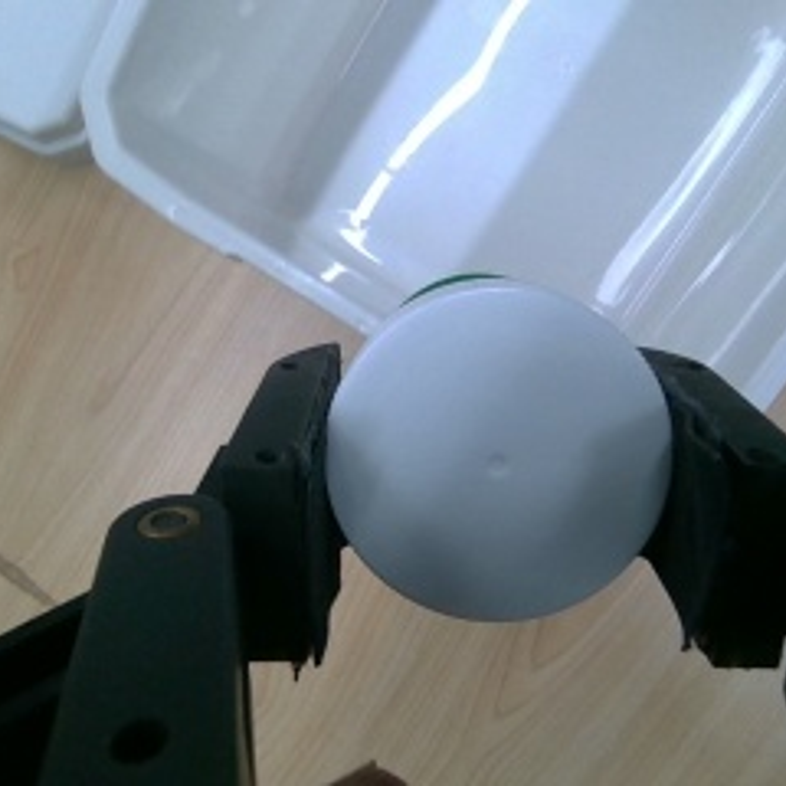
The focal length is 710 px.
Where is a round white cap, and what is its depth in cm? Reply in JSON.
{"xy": [502, 437], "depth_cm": 8.7}
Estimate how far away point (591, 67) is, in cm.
27.6
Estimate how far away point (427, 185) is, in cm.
28.7
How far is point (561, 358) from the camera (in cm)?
8.7
